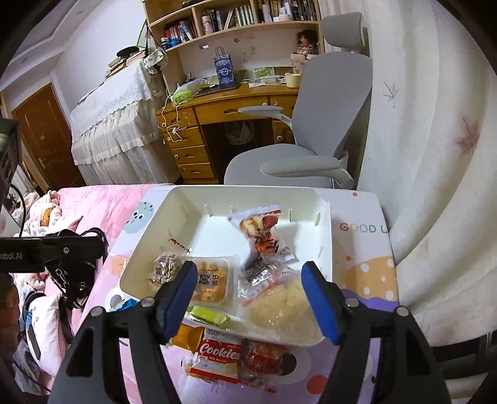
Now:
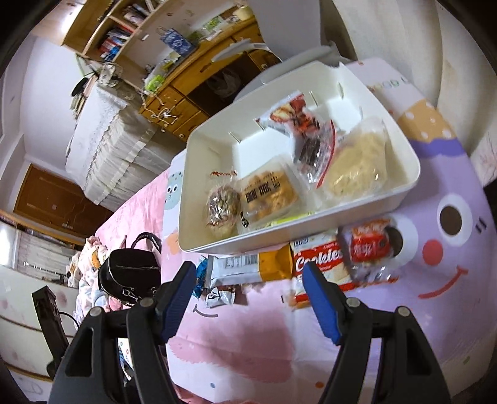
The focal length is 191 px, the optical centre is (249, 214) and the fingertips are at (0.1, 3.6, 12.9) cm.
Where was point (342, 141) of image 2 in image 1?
[285, 274]
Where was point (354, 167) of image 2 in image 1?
[273, 312]
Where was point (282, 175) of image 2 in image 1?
[224, 275]
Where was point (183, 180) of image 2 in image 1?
[149, 223]
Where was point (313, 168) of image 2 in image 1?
[249, 285]
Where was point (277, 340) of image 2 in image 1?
[167, 388]
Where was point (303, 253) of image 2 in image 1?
[210, 342]
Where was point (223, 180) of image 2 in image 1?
[177, 250]
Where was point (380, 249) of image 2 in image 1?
[269, 368]
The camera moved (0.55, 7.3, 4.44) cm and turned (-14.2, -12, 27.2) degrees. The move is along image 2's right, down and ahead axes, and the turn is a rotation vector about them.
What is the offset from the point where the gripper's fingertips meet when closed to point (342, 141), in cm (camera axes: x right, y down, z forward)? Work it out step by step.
Match in image 1: (285, 274)
Lens distortion: too large to triangulate
Depth by eye ≈ 18.6 cm
Right of the camera ≈ 10.6 cm
Down from the camera ≈ -8.2 cm
Offset = (right, down, depth) - fingertips = (10.6, -8.2, 18.6) - (0.1, 3.6, 12.9) = (10.5, -11.8, 5.7) cm
Between the fingers? no
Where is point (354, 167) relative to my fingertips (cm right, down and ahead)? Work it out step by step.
Match in image 1: (273, 312)
Lens distortion: too large to triangulate
Depth by eye ≈ 17.2 cm
Right of the camera ≈ 11.0 cm
Down from the camera ≈ -4.8 cm
Offset = (right, down, depth) - fingertips = (11.0, -4.8, 17.2) - (0.1, 3.6, 12.9) = (10.9, -8.4, 4.3) cm
Between the fingers? no
